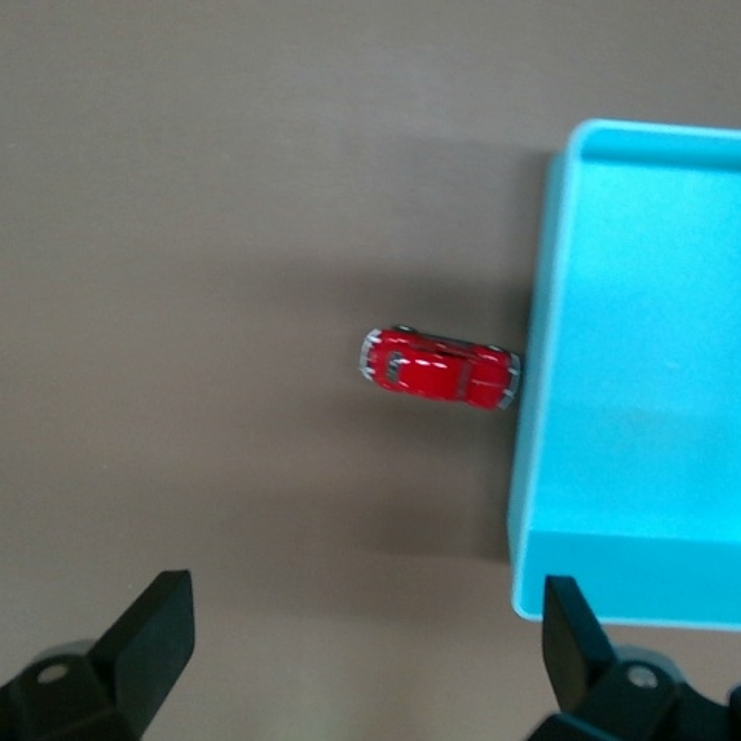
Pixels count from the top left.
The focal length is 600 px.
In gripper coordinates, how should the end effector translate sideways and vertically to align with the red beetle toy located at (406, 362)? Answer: right by 9 millimetres; up by 37 millimetres
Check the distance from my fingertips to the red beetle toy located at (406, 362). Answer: approx 268 millimetres
